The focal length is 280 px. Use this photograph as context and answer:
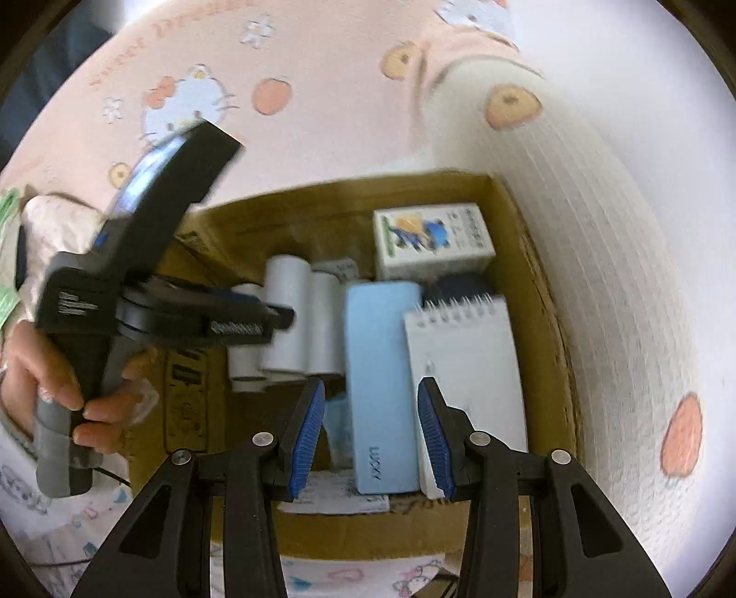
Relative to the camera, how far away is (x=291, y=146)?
37.1 centimetres

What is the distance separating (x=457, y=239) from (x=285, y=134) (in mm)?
344

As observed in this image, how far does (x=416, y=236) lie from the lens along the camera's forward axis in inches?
7.87

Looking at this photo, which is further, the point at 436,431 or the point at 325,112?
the point at 325,112

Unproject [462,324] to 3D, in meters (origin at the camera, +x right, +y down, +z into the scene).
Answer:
(0.064, 0.011, 0.184)

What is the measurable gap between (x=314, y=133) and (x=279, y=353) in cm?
33.5

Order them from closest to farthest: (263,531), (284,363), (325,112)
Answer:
1. (263,531)
2. (284,363)
3. (325,112)

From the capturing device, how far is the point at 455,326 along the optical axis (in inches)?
7.24

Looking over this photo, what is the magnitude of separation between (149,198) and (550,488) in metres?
0.189

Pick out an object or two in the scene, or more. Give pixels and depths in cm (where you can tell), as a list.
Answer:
- light blue case [380,368]: 19.1 cm
- spiral notepad [469,359]: 17.6 cm
- open cardboard box [543,322]
- green-and-white carton [433,239]: 19.8 cm

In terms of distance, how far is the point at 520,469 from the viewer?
7.0 cm

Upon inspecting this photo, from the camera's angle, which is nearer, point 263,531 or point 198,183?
point 263,531

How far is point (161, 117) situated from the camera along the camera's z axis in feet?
1.054

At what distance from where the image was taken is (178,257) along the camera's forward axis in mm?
225

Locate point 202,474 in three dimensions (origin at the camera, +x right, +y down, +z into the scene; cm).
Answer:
(-5.1, 5.2, 6.6)

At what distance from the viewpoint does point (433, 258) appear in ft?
0.636

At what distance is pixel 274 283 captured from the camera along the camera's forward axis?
0.250 meters

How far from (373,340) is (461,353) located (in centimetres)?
6.1
